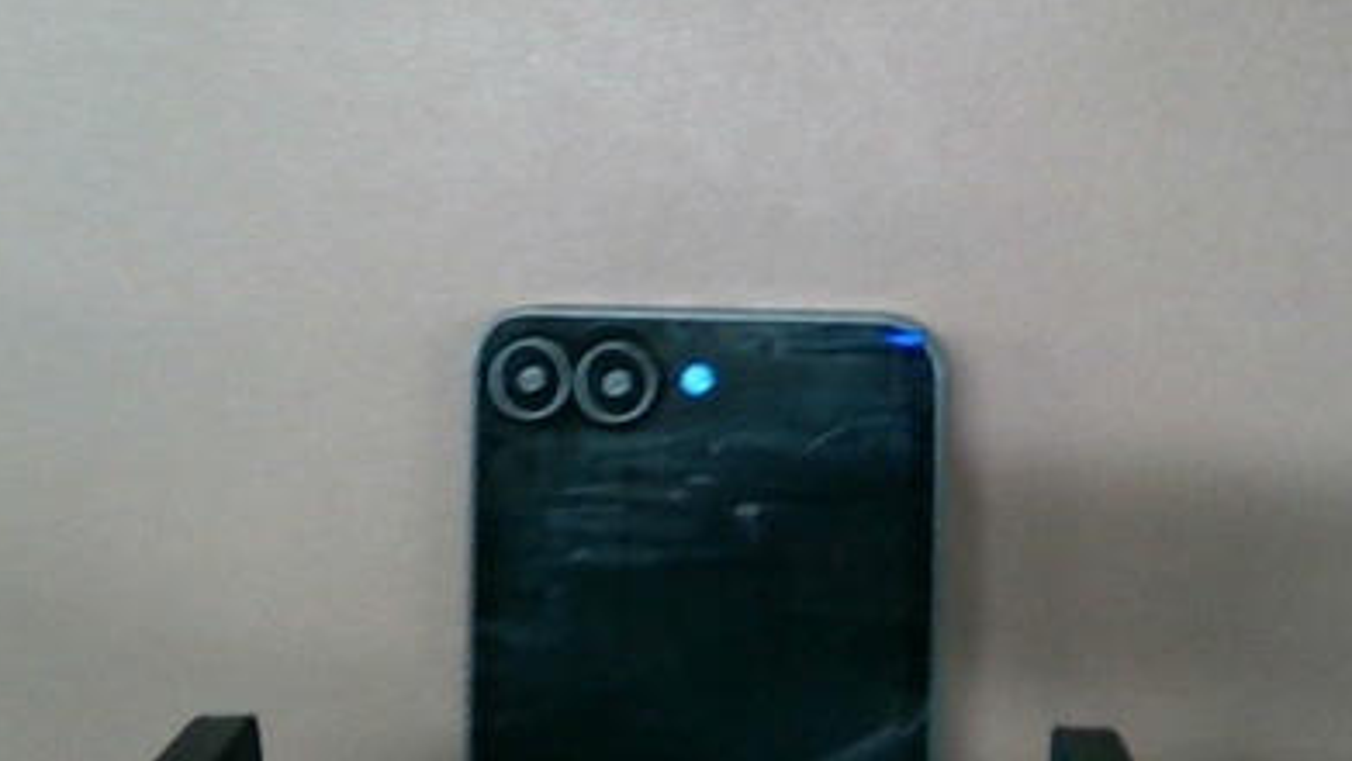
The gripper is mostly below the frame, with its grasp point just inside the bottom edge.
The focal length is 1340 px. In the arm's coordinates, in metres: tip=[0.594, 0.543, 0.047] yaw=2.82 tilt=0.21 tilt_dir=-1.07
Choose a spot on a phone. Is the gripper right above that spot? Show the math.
Phone: at (703, 506)
Spot straight below the gripper: (721, 675)
Gap right in the picture: about -0.002 m
Gap up in the picture: about 0.025 m
Picture right, in the arm's axes = (cos(yaw), sin(yaw)) = (cos(2.82), sin(2.82)) = (-0.949, 0.316)
Picture up, in the arm's axes = (-sin(yaw), cos(yaw)) = (-0.316, -0.949)
Move = gap right * picture right + gap up * picture up = -0.002 * (-0.949, 0.316) + 0.025 * (-0.316, -0.949) = (-0.006, -0.024) m
Target = tip + move = (0.594, 0.543) + (-0.006, -0.024) = (0.588, 0.519) m
Distance to move = sqrt((-0.006)^2 + (-0.024)^2) = 0.025 m
Lined up (within 0.02 m)? 0.025 >= 0.02, so no
